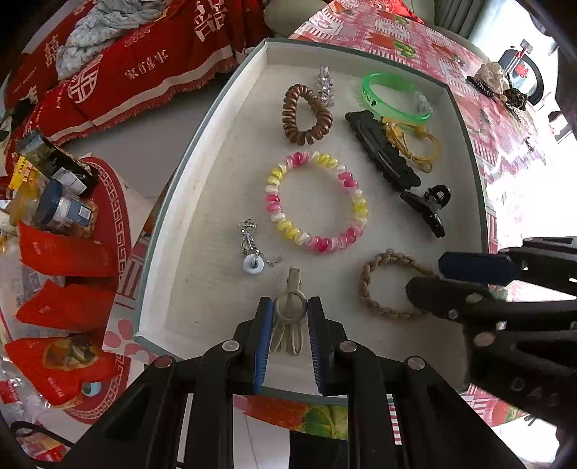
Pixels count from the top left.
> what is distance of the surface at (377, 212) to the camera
It's about 14 cm away.
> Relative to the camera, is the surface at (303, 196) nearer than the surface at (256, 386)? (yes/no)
no
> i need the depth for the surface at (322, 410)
Around 12 cm.
